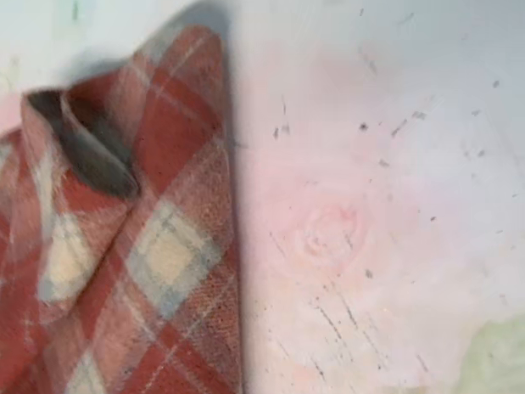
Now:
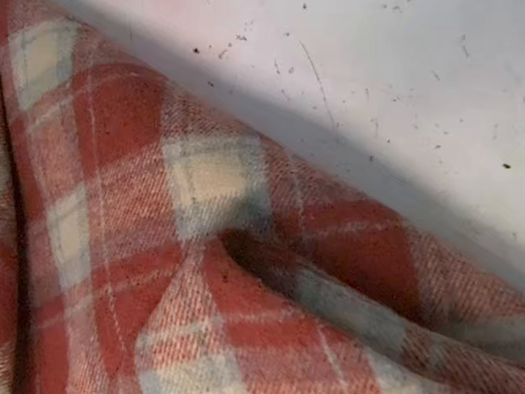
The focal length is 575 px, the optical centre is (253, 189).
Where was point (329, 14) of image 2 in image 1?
out of view
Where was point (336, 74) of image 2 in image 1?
out of view
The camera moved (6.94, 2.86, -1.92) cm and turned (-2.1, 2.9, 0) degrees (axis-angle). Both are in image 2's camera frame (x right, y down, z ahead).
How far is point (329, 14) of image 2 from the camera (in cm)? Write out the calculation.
Same point in image 1: out of view, so can't triangulate
Depth ≈ 26.9 cm
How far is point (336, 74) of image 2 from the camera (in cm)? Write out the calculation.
Same point in image 1: out of view, so can't triangulate
Depth ≈ 26.4 cm
